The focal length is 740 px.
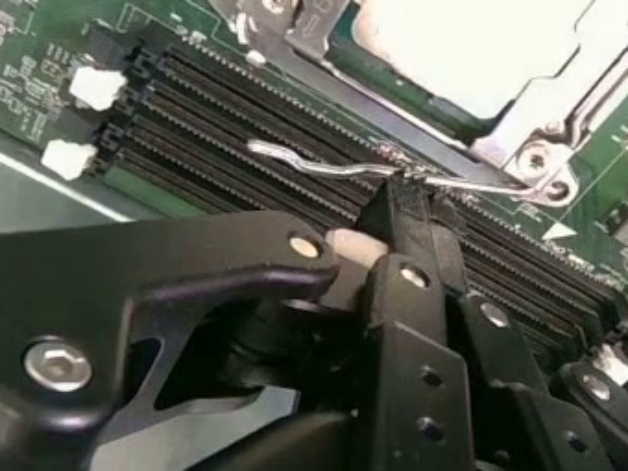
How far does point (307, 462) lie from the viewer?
78 mm

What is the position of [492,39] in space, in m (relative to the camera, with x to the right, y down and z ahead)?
(0.038, -0.041, 0.154)

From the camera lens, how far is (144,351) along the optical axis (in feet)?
0.305

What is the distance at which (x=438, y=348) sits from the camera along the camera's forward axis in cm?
9.8

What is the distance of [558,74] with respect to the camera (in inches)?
6.22

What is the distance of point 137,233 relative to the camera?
0.312ft

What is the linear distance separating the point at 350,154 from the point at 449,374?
96mm

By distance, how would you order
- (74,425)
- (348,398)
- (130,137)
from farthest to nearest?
1. (130,137)
2. (348,398)
3. (74,425)

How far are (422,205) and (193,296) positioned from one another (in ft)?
0.229

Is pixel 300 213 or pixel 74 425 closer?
pixel 74 425

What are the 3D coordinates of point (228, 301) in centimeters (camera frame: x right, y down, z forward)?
(-1.1, 0.9, 9.8)

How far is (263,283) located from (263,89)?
84mm

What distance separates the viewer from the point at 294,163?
0.182 metres

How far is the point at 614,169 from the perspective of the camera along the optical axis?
0.175m

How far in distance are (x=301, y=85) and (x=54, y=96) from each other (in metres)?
0.061

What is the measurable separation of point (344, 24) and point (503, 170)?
0.165 feet

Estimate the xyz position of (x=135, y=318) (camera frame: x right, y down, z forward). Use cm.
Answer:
(-2.0, 0.9, 8.4)

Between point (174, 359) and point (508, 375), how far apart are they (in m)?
0.048

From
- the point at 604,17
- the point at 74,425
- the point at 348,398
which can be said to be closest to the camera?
the point at 74,425

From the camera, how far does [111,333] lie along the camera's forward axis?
7.7 cm

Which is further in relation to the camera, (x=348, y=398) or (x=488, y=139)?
(x=488, y=139)

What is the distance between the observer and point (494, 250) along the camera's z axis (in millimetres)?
190

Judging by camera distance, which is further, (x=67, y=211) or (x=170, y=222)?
(x=67, y=211)
